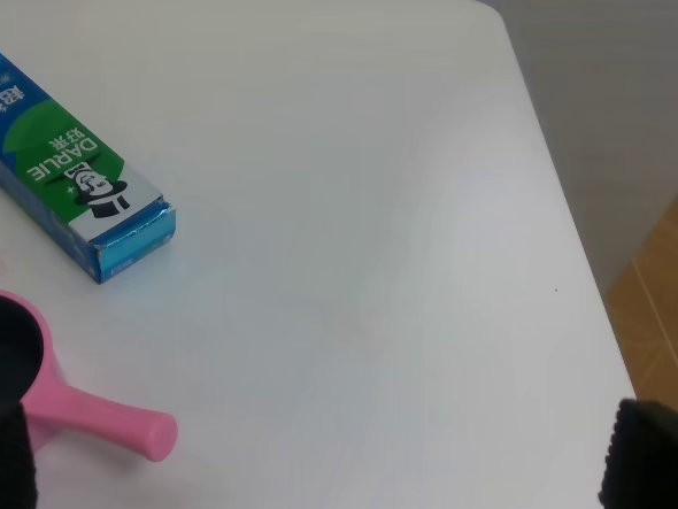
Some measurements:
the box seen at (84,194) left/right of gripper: Left.
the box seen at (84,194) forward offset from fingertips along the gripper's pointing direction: 13 in.
